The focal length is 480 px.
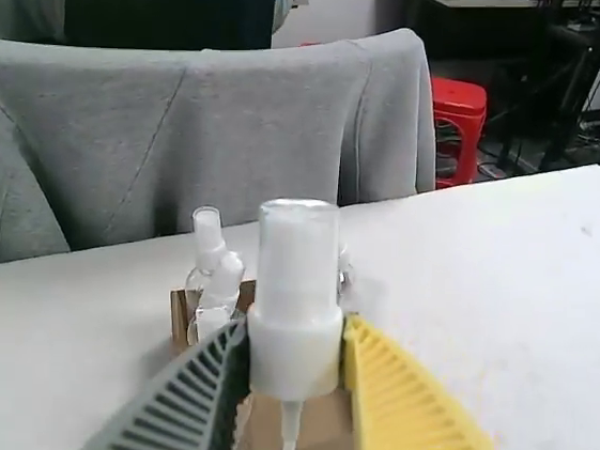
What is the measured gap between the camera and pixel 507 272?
50.9 centimetres

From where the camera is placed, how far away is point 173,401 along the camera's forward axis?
0.294ft

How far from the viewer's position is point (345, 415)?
1.229ft

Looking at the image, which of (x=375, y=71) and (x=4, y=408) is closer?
(x=4, y=408)

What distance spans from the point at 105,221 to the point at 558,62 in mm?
1836

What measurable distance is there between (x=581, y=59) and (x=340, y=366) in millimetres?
1859

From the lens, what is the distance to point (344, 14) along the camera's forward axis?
2.026m

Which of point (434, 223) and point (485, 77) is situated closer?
point (434, 223)

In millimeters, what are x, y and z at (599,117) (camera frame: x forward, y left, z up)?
(2200, -1369, 494)

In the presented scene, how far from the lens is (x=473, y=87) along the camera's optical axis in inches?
66.65

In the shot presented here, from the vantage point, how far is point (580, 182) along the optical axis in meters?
0.662

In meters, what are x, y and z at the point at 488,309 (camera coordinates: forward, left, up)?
(0.467, -0.183, -0.082)

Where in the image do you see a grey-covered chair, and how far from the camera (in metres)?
(199, 129), 0.466 metres

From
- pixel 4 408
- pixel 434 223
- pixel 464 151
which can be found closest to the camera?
pixel 4 408

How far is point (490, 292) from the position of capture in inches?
19.09

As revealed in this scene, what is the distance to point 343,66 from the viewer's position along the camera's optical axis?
0.491 meters

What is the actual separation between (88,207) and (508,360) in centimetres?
42.7

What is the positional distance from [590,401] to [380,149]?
0.326m
